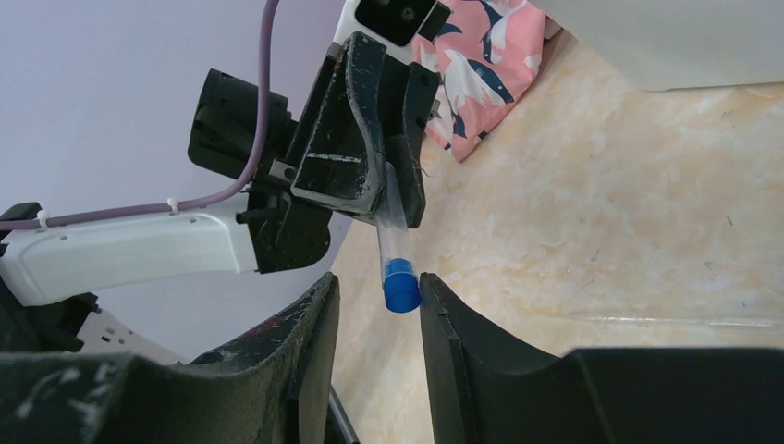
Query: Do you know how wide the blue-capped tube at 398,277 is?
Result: About 1.2 centimetres.
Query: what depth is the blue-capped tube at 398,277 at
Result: I'd say 13.9 centimetres.
